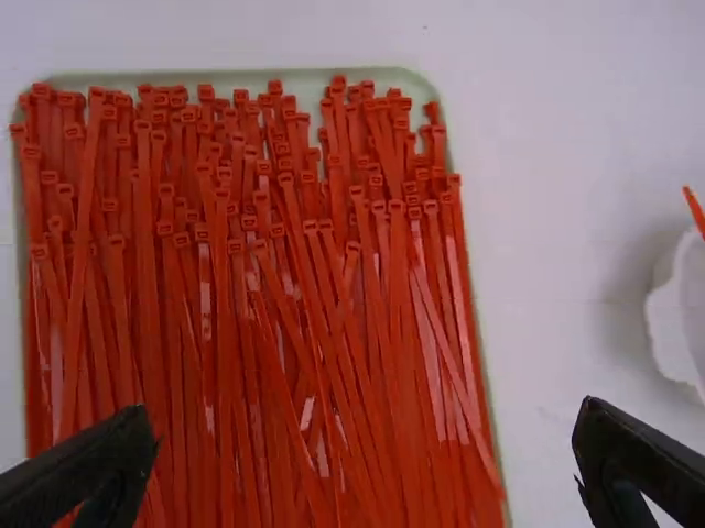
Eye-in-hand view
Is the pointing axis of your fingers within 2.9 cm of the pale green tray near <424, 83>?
No.
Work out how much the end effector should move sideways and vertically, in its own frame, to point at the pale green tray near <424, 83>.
4.3 cm to the right, 5.7 cm up.
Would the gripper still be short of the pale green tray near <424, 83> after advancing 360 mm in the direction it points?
No.
